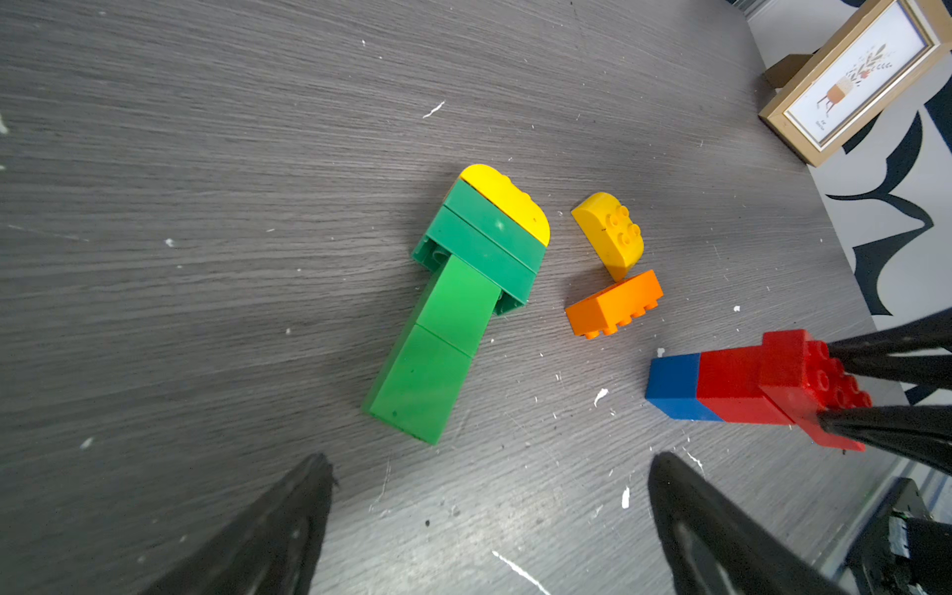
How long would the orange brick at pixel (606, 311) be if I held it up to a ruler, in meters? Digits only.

0.07

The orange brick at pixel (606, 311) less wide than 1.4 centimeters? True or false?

false

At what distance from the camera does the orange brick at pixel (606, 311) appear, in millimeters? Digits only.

203

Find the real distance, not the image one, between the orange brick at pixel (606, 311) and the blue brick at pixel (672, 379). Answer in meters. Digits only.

0.08

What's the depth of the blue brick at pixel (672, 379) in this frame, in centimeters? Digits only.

23

